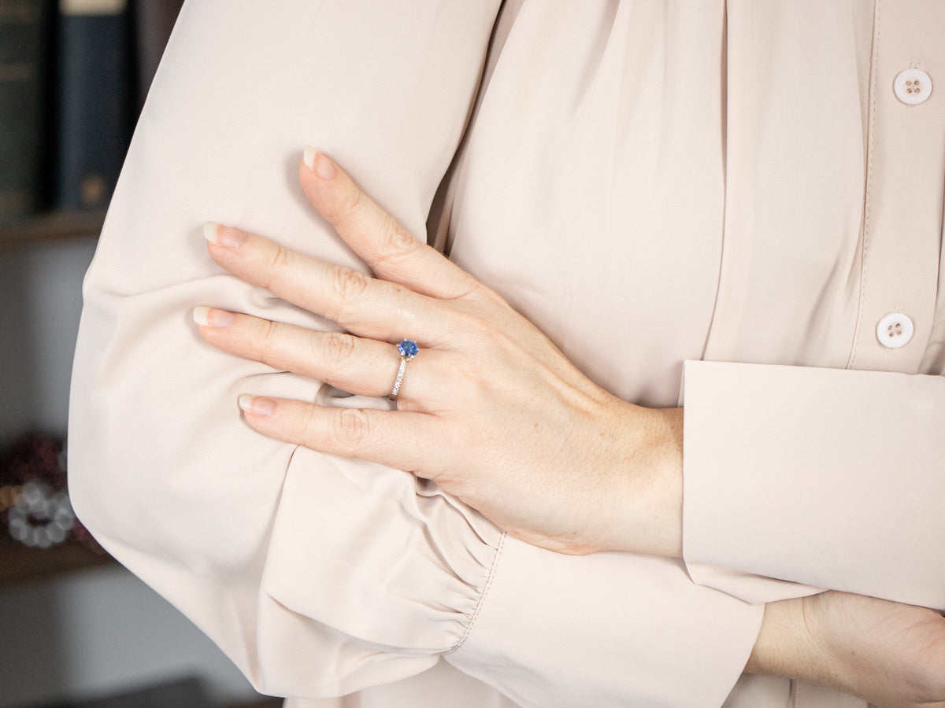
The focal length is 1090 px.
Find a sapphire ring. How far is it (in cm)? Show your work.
Location: (405, 357)
Edges: (392, 400), (411, 339)
Size in pixels = √((411 − 392)² + (400 − 339)²) = 64 px
Actual size ≈ 2.1 cm
Depth = focal length × actual size / size in pixels = 1090 × 2.1 / 64 = 35.8 cm
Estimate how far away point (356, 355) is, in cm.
35.9
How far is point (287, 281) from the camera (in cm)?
35.0
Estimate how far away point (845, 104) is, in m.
0.37
